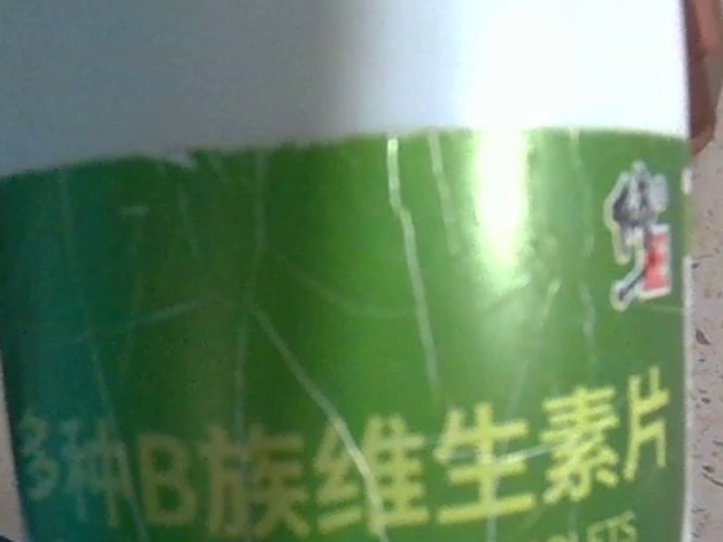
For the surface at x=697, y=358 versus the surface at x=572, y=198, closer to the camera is the surface at x=572, y=198.
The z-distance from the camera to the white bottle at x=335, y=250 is 4.4 centimetres.
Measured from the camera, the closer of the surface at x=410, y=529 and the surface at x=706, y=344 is the surface at x=410, y=529.
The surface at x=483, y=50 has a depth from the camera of 4.6 centimetres.
